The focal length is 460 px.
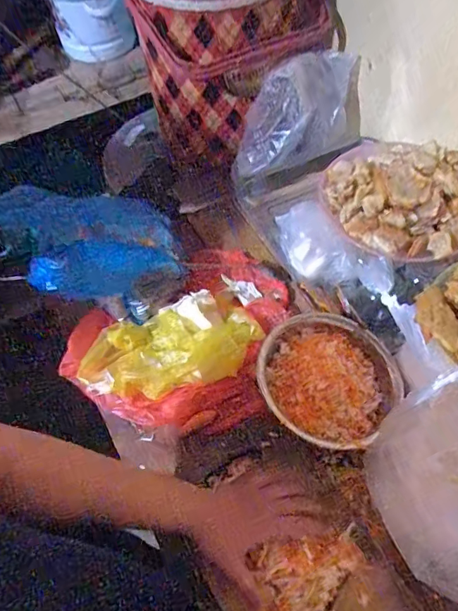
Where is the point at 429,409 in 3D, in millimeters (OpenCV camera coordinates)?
(219, 114, 485)

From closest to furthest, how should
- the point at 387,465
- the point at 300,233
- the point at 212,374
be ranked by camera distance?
the point at 387,465 → the point at 212,374 → the point at 300,233

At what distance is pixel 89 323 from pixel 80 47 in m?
0.939

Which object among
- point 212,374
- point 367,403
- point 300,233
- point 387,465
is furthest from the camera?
point 300,233

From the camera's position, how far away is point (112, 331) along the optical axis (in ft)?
2.064

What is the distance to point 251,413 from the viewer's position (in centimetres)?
59.2

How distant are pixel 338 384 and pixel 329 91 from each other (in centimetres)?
55.5

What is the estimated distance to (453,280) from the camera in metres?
0.579

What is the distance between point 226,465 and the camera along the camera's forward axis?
0.561 m

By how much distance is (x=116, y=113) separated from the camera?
3.869 feet

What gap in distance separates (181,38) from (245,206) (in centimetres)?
28.8

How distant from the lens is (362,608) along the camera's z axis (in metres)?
0.459

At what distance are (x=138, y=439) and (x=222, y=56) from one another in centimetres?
61.2

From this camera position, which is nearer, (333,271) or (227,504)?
(227,504)

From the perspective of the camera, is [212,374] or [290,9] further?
[290,9]

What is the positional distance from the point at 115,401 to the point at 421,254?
1.410ft

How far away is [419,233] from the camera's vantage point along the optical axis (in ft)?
1.855

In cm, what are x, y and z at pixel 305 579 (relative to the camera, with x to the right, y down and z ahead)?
(8.1, 29.2, 46.6)

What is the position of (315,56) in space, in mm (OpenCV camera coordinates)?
(147, -417, 800)

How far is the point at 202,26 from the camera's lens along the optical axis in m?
0.777

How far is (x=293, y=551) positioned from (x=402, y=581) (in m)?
0.125

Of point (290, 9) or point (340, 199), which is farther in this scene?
point (290, 9)

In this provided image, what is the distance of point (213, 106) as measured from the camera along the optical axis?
33.75 inches
